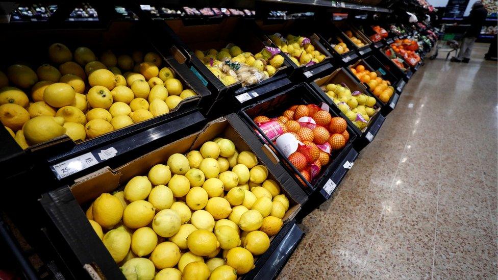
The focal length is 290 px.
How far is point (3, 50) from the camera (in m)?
0.561
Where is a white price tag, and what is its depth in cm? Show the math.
Position in the image: (74, 165)
Edge pixels: (55, 172), (96, 158)
Span in the image = sqrt((96 - 55)^2 + (172 - 158)^2) = 43 px
Actual span ≈ 7.0 cm
Depth = focal length * actual span / span in the image = 290 * 7.0 / 43 = 47.2 cm
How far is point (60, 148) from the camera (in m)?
0.453
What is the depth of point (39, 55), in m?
0.607
